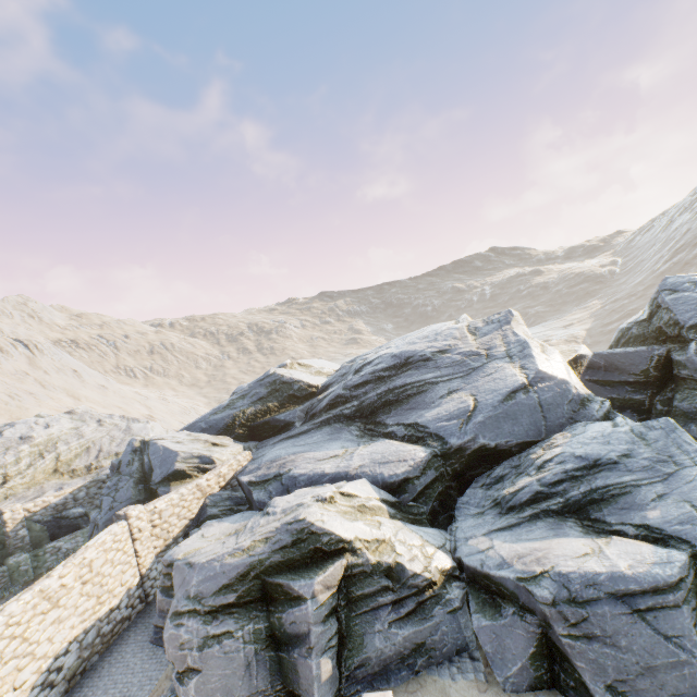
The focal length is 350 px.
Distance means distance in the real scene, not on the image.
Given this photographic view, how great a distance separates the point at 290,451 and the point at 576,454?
1104 centimetres

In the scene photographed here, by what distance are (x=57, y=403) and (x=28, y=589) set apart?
211ft

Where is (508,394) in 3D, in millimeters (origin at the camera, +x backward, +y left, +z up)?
(-12273, -5619, -1630)

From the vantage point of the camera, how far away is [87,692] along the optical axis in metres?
8.98

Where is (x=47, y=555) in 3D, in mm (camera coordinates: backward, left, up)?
(-16172, 13974, -9627)

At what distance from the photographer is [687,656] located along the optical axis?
5727 mm

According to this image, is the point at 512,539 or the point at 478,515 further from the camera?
the point at 478,515

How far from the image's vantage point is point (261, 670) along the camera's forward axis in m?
7.31

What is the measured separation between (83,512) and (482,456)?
19.9 metres

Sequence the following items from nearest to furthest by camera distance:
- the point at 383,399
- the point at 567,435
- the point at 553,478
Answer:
the point at 553,478 → the point at 567,435 → the point at 383,399

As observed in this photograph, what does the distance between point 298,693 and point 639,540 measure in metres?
7.62

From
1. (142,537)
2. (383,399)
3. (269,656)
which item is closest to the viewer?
(269,656)

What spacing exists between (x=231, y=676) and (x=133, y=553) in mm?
6846

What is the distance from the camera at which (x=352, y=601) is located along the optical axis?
26.5 feet

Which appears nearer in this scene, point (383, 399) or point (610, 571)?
point (610, 571)

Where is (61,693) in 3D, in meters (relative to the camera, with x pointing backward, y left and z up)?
(-8.95, 7.37, -8.86)

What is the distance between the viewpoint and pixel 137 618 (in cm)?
1142

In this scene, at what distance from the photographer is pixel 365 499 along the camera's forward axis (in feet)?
33.2

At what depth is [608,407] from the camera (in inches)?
470

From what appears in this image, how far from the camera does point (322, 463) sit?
13242 millimetres

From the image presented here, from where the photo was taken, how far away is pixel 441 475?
11688 millimetres

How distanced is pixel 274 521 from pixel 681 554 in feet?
28.3

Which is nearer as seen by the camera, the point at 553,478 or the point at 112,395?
the point at 553,478
